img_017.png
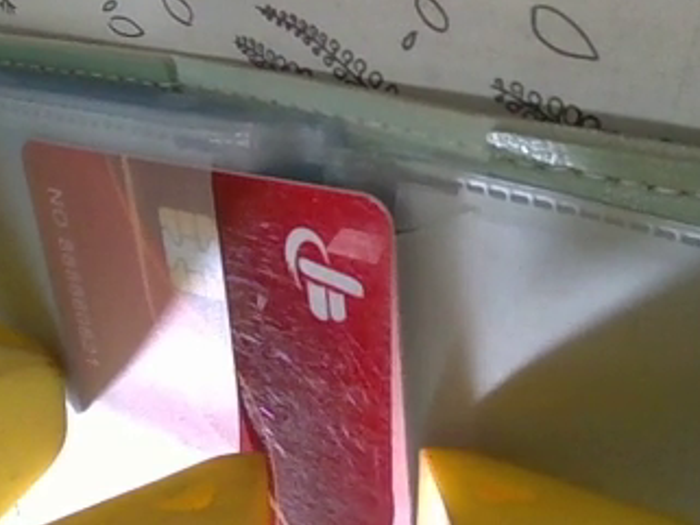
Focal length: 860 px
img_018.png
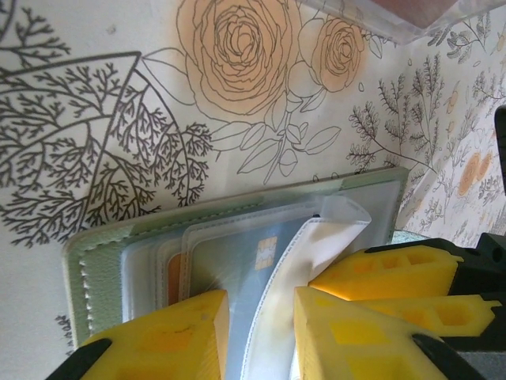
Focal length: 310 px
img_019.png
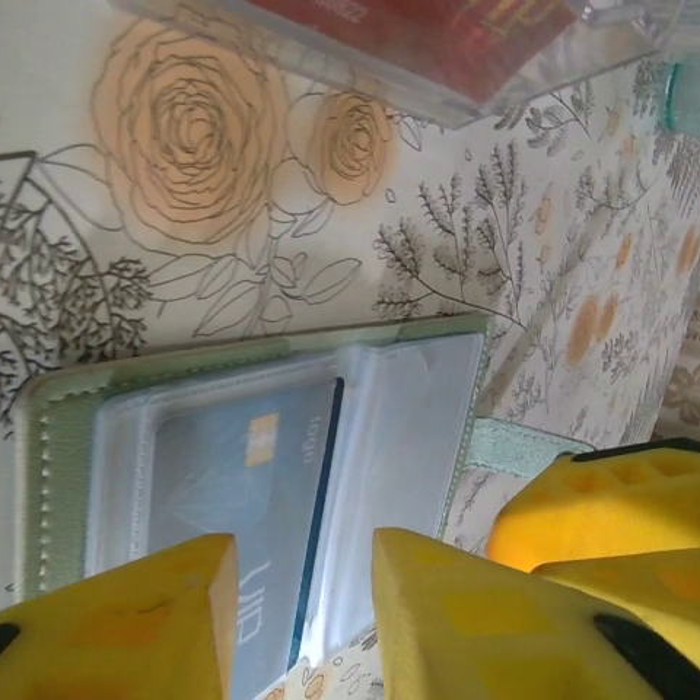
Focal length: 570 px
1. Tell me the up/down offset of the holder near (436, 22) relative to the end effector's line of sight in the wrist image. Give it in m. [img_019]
0.081 m up
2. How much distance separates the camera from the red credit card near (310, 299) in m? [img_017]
0.089 m
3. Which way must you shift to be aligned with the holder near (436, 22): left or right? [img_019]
right
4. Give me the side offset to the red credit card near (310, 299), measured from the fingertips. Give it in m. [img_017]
0.004 m left
